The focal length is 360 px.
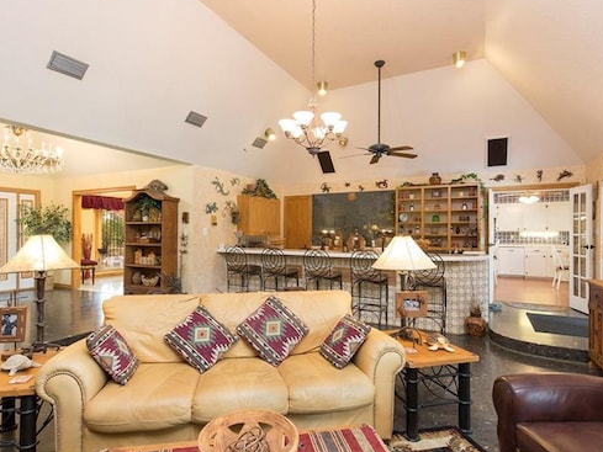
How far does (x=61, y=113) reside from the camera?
4038mm

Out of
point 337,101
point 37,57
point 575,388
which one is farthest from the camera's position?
point 337,101

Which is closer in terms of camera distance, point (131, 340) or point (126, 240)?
point (131, 340)

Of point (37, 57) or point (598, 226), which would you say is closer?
point (37, 57)

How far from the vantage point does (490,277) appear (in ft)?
19.2

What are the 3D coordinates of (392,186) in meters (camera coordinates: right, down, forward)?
(1.89, -0.82, 7.48)

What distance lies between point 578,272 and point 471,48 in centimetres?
385

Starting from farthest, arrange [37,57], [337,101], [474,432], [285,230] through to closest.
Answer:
1. [285,230]
2. [337,101]
3. [37,57]
4. [474,432]

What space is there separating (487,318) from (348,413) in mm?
3669

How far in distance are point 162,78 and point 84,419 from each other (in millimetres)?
3894

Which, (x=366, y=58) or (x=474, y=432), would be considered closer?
(x=474, y=432)

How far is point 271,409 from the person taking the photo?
203 centimetres

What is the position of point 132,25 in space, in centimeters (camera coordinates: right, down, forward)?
(-176, -208, 371)

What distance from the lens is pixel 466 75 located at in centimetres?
543

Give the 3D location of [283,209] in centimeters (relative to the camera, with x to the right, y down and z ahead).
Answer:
(-45, -38, 855)

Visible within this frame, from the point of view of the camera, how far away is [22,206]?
24.9 ft

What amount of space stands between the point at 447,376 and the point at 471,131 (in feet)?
14.9

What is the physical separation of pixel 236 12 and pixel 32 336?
4556 mm

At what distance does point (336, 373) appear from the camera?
226 cm

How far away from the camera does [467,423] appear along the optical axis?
2.42 meters

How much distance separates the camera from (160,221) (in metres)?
6.19

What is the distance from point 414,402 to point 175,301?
6.05ft

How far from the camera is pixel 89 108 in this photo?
13.8 ft
